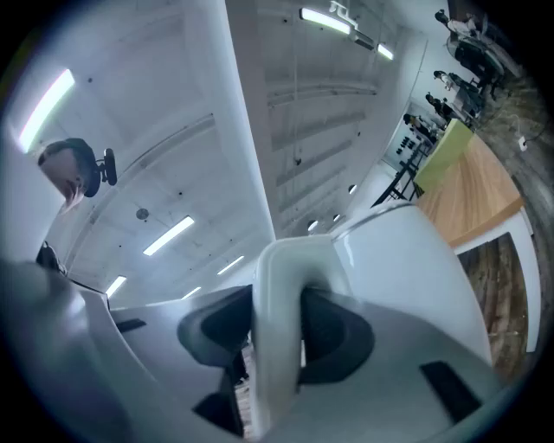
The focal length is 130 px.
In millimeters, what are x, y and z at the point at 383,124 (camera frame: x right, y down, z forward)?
(4695, -4414, 4069)

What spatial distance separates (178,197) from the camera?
2560mm

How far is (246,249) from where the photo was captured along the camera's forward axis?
631.5 centimetres

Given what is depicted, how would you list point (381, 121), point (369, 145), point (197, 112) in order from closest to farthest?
point (197, 112) < point (381, 121) < point (369, 145)

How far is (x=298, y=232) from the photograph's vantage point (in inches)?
321.23

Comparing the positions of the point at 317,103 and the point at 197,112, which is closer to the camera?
the point at 197,112

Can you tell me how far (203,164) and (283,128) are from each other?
2205mm

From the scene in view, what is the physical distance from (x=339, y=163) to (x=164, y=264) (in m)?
9.063

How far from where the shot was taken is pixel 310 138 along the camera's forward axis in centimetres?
390.5

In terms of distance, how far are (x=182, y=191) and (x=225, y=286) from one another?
17.554 ft

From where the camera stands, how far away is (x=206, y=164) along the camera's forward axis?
251.2 cm

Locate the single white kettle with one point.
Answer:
(408, 285)

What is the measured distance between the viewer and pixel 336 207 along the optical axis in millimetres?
8690

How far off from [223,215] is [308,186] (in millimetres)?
4075

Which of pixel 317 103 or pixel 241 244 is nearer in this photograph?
pixel 317 103

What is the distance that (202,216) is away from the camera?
11.406ft

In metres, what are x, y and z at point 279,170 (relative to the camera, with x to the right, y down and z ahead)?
(0.022, -1.751, 4.185)

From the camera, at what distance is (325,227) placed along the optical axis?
27.964 feet
